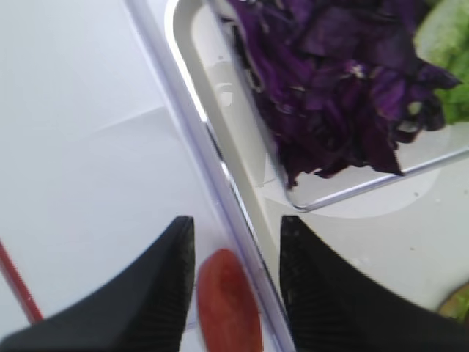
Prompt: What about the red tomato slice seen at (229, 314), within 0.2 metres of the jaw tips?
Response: Yes.

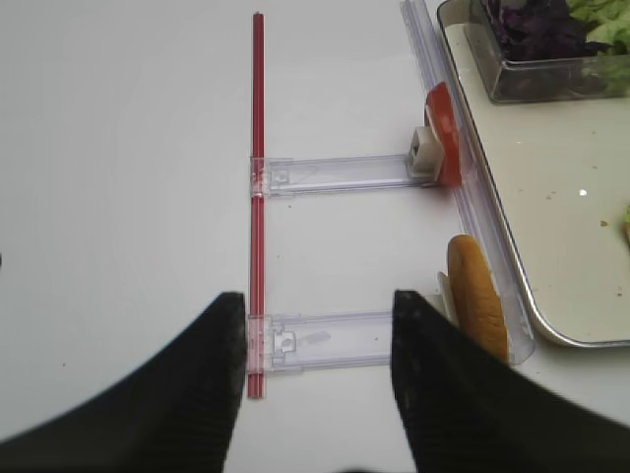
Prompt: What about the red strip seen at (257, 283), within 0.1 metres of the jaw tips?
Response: No.

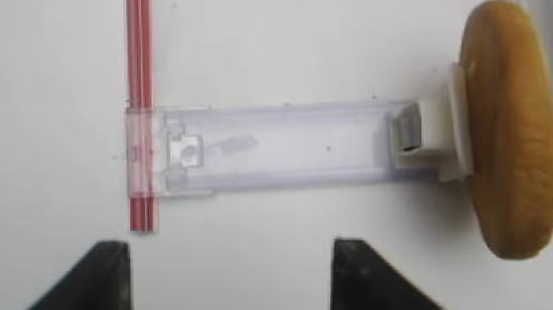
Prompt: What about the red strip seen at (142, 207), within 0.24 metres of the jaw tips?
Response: Yes.

